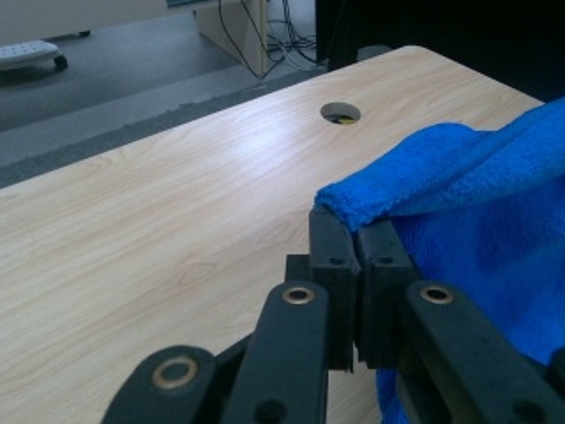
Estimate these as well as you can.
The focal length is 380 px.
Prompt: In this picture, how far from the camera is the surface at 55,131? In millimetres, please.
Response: About 1390 millimeters.

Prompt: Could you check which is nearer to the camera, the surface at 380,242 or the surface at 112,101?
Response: The closer one is the surface at 380,242.

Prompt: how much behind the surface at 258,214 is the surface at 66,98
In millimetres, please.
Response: The surface at 66,98 is farther by 1190 millimeters.

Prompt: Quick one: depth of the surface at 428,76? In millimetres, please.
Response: Around 535 millimeters.

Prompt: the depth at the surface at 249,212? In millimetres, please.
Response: The depth is 345 millimeters.

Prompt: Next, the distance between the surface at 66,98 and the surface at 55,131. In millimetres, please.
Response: Close to 219 millimeters.

